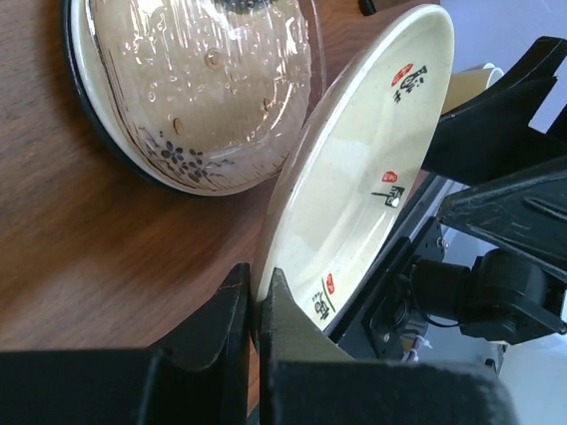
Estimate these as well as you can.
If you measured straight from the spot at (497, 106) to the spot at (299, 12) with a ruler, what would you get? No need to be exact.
0.14 metres
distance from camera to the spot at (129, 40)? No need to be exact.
0.19 metres
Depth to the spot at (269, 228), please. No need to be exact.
0.10 metres
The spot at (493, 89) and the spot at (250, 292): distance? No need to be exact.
0.21 metres
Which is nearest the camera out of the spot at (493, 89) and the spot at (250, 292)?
The spot at (250, 292)
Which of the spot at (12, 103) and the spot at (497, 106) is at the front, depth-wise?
The spot at (12, 103)
